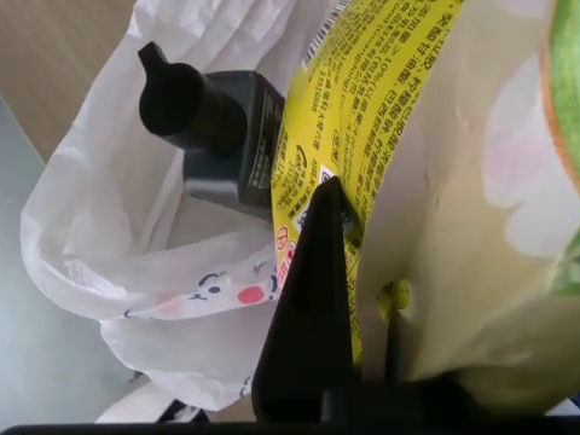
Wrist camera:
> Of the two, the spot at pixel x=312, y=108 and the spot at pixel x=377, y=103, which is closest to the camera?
spot at pixel x=377, y=103
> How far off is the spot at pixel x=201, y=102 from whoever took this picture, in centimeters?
17
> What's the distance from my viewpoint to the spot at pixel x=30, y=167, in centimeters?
143
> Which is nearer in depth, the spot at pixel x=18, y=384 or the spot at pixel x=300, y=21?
spot at pixel x=300, y=21
